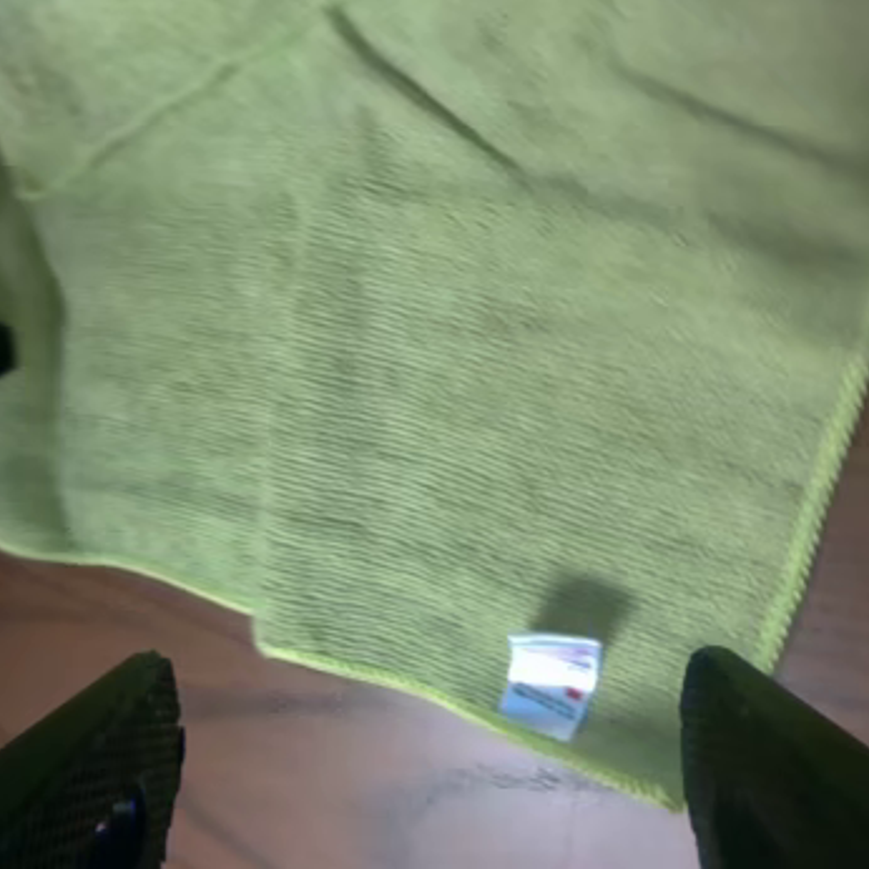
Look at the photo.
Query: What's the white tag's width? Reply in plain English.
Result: Maybe 0.9 inches.
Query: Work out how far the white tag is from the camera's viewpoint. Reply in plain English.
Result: It's roughly 8.1 inches from the lens.
